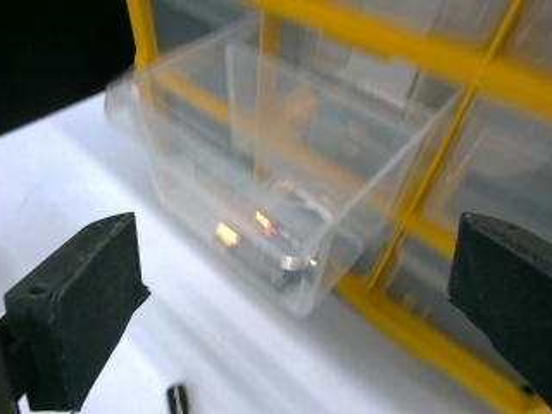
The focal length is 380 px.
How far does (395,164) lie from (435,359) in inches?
7.61

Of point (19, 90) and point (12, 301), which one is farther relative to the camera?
point (19, 90)

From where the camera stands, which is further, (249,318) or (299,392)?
(249,318)

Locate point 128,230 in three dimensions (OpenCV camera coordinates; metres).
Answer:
(-0.035, 0.006, 0.088)

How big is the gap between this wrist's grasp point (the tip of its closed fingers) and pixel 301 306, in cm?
7.9

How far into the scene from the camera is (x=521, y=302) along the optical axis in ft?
0.252

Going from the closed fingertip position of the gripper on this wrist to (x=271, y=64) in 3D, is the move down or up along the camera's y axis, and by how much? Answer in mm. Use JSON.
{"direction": "up", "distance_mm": 79}

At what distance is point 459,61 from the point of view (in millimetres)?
160

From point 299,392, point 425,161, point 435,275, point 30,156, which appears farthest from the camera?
point 30,156

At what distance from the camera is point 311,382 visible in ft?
0.892

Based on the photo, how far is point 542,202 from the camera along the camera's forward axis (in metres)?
0.174

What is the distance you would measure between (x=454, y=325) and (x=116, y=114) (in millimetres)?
248

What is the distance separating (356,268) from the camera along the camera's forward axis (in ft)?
0.977

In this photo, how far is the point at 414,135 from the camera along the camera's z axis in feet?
0.473

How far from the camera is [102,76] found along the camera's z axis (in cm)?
141.4

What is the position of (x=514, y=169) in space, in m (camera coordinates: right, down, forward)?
(0.109, -0.017, 0.174)

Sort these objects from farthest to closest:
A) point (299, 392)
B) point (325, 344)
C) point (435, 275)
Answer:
point (325, 344) > point (299, 392) > point (435, 275)

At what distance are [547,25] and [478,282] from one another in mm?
111

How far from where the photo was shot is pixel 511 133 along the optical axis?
165 millimetres

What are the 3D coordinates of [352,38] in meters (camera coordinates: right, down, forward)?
(0.038, -0.083, 0.185)

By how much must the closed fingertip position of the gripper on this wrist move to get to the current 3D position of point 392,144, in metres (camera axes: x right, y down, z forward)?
(0.048, -0.035, 0.058)

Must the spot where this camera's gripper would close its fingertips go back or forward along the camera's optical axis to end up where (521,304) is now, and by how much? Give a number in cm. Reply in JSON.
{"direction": "back", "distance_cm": 3.6}

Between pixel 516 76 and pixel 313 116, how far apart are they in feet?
0.283

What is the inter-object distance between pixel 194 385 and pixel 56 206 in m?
0.232

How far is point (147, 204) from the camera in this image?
0.377 metres

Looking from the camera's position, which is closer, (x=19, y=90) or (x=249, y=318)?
(x=249, y=318)

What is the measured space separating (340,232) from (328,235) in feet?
0.038
